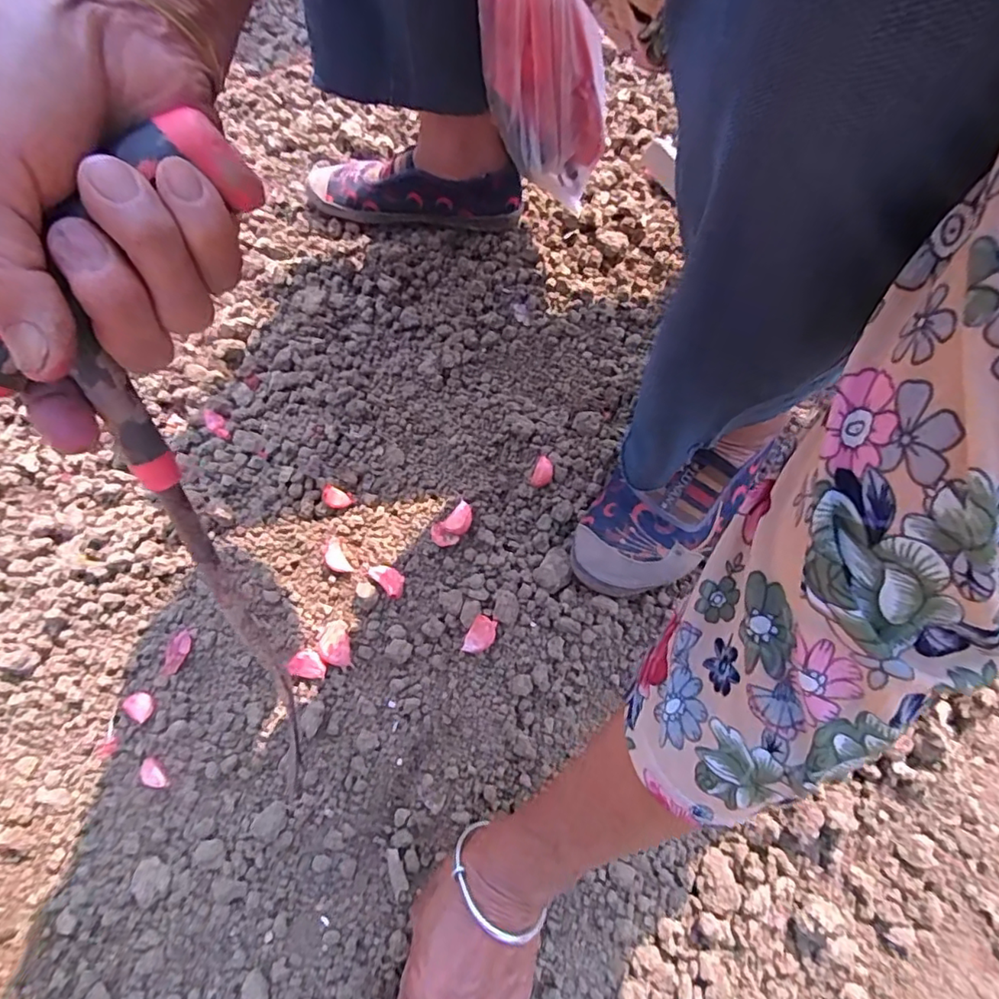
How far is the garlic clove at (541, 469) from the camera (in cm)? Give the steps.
Endpoints: (548, 457), (534, 488)
Physical size: about 3.0 cm
Size in pixels = sqrt((548 - 534)^2 + (488 - 457)^2) = 34 px
Focal length: about 560 px
Distance from the camera = focal length * physical size / size in pixels = 560 * 3.0 / 34 = 49.4 cm
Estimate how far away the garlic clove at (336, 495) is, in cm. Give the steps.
Endpoints: (322, 489), (352, 504)
Physical size: about 3.0 cm
Size in pixels = sqrt((352 - 322)^2 + (504 - 489)^2) = 34 px
Distance from the camera = focal length * physical size / size in pixels = 560 * 3.0 / 34 = 49.4 cm
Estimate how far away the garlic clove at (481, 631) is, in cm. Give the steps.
Endpoints: (487, 615), (466, 653)
Physical size: about 3.4 cm
Size in pixels = sqrt((487 - 466)^2 + (653 - 615)^2) = 43 px
Distance from the camera = focal length * physical size / size in pixels = 560 * 3.4 / 43 = 44.3 cm
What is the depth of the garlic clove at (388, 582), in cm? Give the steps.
Endpoints: (371, 566), (400, 596)
Physical size: about 3.4 cm
Size in pixels = sqrt((400 - 371)^2 + (596 - 566)^2) = 42 px
Distance from the camera = focal length * physical size / size in pixels = 560 * 3.4 / 42 = 45.3 cm
